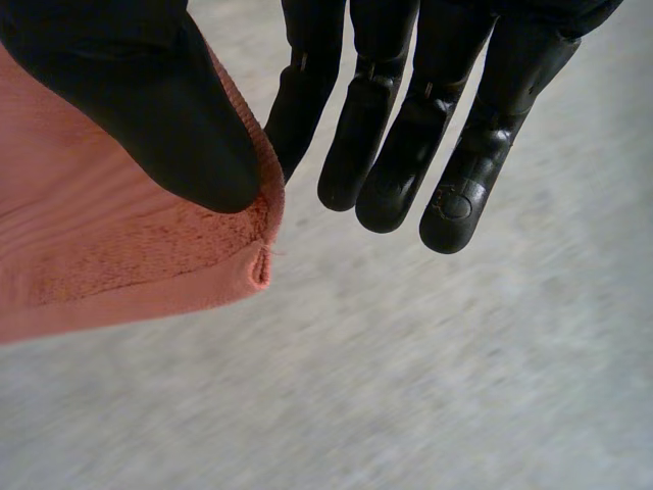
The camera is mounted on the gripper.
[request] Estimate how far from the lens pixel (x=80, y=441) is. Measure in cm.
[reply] 47 cm.
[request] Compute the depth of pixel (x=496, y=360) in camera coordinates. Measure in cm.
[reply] 71 cm.
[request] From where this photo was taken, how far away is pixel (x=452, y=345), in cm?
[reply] 68 cm.
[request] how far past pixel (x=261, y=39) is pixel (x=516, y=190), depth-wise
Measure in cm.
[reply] 16 cm.
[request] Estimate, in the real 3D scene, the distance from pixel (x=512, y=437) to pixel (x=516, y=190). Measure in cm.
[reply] 45 cm.
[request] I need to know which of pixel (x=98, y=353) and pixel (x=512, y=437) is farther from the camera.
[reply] Pixel (x=512, y=437).
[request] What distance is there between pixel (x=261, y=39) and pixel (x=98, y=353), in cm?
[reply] 49 cm.
